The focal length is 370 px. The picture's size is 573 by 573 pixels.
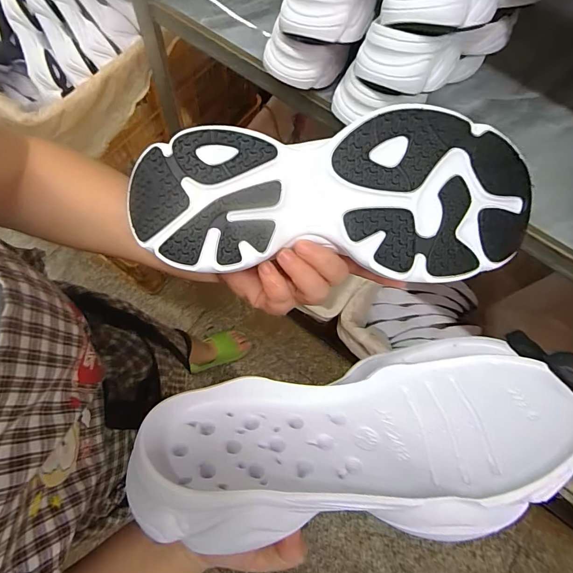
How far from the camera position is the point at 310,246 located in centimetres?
26.1

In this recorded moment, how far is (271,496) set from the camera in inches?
7.27

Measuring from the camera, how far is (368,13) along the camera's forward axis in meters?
0.41

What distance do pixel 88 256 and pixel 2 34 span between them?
78.2 cm

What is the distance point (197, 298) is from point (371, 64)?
1.09 m

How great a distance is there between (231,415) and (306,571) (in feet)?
3.69

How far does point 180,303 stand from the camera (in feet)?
4.41

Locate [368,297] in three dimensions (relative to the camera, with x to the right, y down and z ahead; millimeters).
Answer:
(178, 26, 849)

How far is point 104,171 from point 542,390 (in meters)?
0.37

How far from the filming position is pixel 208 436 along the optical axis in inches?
9.11

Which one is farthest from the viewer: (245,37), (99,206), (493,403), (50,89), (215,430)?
(50,89)

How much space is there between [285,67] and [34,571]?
509 millimetres

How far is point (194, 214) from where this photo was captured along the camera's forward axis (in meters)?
0.25

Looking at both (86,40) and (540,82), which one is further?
(86,40)

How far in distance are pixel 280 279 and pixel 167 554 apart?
222 mm

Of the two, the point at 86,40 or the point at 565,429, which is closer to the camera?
the point at 565,429

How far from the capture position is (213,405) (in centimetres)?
24.3

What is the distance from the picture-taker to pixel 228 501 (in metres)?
0.18

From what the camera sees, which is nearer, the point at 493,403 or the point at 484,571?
the point at 493,403

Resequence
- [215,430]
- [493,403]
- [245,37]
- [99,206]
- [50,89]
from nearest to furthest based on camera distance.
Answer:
[215,430]
[493,403]
[99,206]
[245,37]
[50,89]

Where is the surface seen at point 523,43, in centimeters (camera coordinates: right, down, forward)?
(30.1, -31.1, 52.1)

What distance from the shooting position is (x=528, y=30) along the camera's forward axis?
20.83 inches

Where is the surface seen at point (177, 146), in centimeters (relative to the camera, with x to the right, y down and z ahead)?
(-7.4, -9.2, 24.7)
